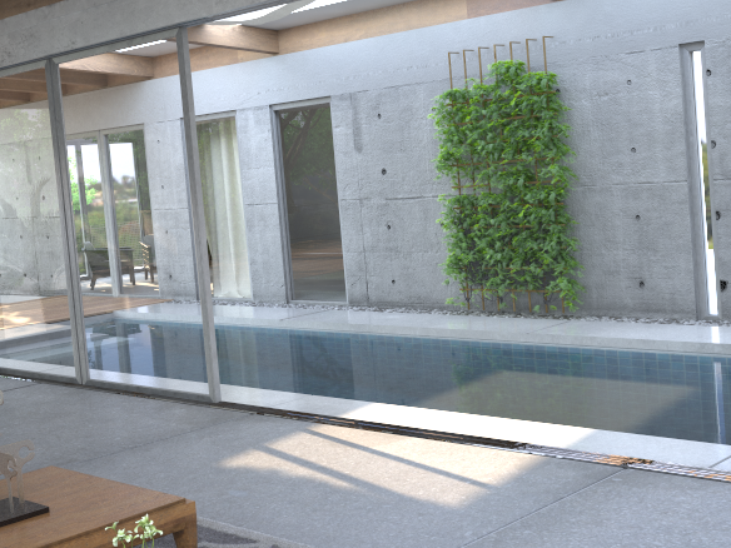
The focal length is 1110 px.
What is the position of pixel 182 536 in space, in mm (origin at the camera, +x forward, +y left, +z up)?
(4564, 737, -1056)

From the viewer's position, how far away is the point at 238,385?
915 cm

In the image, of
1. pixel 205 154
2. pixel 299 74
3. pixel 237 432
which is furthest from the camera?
pixel 205 154

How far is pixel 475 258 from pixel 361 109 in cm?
239

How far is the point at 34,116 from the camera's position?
9.53m

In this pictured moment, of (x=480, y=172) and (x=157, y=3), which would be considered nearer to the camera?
(x=157, y=3)

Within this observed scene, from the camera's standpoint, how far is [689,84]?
9685 millimetres

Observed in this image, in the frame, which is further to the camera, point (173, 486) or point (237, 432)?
point (237, 432)

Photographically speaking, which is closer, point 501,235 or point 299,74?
point 501,235

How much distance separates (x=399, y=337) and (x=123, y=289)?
122 inches

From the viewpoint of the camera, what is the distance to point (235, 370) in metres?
9.88

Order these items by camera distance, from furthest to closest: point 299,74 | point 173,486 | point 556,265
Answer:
point 299,74, point 556,265, point 173,486

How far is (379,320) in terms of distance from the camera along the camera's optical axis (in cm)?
1169

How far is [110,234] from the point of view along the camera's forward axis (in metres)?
8.92

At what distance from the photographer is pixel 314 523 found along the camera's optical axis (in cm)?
522

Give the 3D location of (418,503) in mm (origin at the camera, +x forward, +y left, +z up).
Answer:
(5366, -258, -1101)

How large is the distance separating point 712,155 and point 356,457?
4.95 m

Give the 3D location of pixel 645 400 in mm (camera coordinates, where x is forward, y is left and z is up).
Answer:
(7312, -1854, -841)

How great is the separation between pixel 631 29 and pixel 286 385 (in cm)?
450

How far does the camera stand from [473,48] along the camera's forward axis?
1130cm

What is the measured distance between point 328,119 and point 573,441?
754 cm

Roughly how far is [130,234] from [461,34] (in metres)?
4.45

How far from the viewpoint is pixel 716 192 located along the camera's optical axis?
9.60 metres
